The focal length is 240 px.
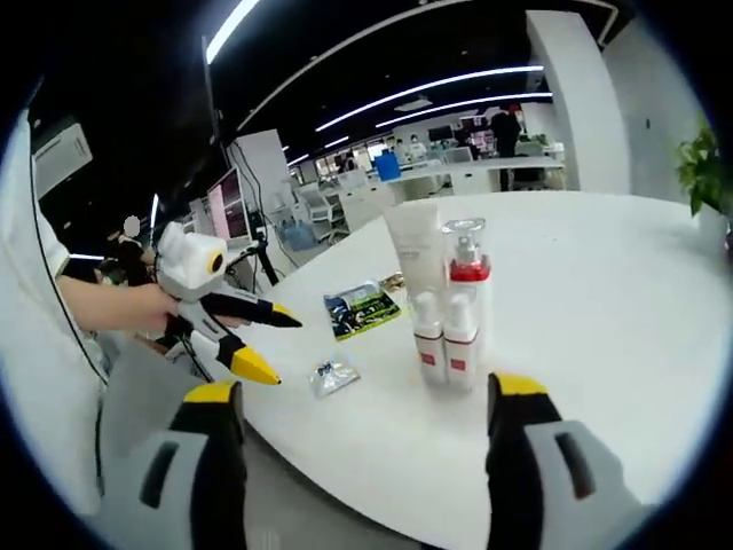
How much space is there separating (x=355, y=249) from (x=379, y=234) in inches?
4.88

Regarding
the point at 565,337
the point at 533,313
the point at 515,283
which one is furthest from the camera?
the point at 515,283

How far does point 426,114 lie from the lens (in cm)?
466.8

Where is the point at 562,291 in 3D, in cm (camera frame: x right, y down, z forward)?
(31.7, 2.9, 28.7)

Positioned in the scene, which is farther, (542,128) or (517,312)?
(542,128)

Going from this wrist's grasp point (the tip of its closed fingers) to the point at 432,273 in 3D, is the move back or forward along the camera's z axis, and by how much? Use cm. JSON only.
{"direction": "forward", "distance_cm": 9.8}

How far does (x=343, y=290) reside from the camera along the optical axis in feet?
1.72

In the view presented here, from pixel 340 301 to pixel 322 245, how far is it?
10.777ft

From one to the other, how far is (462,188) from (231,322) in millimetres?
2358

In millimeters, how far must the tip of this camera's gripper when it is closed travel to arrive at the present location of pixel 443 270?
128

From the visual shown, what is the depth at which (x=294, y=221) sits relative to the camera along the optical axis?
3.87m

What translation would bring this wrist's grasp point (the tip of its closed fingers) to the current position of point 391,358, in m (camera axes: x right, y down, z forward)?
(0.024, 0.057, 0.178)

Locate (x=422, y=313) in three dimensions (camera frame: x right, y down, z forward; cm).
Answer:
(5.0, 3.4, 20.1)

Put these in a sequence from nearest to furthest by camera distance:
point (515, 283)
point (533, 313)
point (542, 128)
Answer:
point (533, 313) → point (515, 283) → point (542, 128)

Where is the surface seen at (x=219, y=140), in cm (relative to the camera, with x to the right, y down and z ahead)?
(-34.2, -31.5, 42.7)

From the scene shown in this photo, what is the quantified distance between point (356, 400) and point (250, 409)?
0.16 metres

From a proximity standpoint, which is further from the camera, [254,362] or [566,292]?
[566,292]

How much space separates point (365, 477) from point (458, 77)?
17.163 ft

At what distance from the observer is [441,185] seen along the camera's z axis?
4.74m

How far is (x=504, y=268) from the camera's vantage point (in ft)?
1.32

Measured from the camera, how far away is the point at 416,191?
3.21 m

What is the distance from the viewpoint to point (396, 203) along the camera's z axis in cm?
279.6

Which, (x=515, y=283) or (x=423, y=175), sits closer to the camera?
(x=515, y=283)

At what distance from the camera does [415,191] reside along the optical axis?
3.19 m

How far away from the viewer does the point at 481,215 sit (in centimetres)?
70.5

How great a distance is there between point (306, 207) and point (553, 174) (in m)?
3.54

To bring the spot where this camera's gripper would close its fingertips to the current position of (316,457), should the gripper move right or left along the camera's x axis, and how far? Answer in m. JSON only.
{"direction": "left", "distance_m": 0.061}
